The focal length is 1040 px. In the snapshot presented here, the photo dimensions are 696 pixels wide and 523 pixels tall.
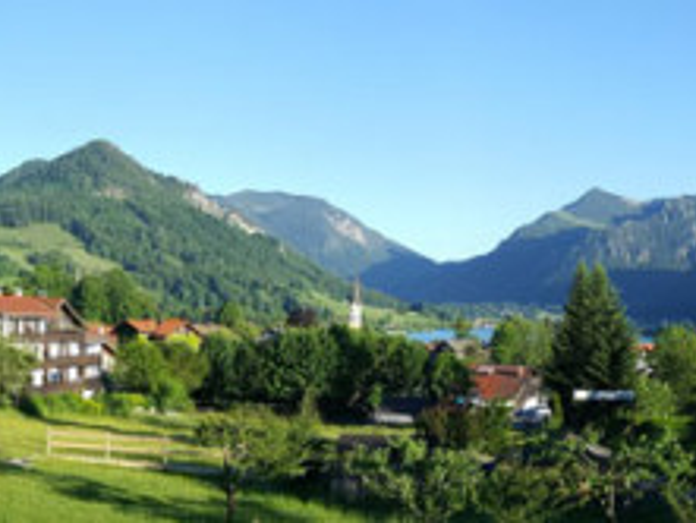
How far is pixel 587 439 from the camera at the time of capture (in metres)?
29.0

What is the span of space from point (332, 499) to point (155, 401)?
51298mm

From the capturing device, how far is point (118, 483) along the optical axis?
31.7 m

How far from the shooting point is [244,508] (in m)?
28.4

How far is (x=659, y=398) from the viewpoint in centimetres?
6652

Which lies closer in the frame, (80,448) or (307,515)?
(307,515)

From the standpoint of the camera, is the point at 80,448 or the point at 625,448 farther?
the point at 80,448

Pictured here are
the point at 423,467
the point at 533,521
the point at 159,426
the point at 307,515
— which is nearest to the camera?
the point at 533,521

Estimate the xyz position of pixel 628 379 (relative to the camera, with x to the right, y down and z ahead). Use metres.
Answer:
(18.44, 7.73, 67.05)

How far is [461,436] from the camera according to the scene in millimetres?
35181

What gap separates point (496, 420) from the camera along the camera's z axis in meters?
36.1

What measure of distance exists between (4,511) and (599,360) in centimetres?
4911

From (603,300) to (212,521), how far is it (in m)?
46.6

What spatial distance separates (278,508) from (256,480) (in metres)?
4.02

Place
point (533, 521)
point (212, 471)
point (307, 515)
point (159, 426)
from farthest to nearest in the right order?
point (159, 426) > point (212, 471) > point (307, 515) > point (533, 521)

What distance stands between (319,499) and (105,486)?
6.20 meters

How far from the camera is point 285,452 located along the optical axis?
2931 cm

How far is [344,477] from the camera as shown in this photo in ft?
104

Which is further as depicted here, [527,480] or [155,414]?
[155,414]

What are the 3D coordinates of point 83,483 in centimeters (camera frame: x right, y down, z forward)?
(-764, 648, 3108)

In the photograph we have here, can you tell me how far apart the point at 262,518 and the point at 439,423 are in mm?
10087

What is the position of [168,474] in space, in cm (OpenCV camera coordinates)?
(-596, 715, 3562)

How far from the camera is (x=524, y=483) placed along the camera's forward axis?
760 inches
